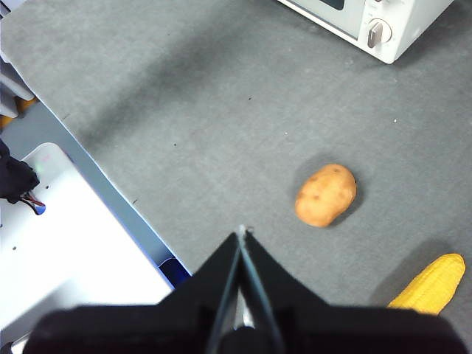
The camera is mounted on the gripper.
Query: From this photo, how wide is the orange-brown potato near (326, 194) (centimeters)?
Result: 6.2 centimeters
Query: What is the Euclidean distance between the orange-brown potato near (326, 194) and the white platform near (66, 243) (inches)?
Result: 15.3 inches
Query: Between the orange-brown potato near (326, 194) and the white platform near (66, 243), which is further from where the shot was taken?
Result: the white platform
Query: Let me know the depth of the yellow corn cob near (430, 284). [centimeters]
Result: 37.8 centimeters
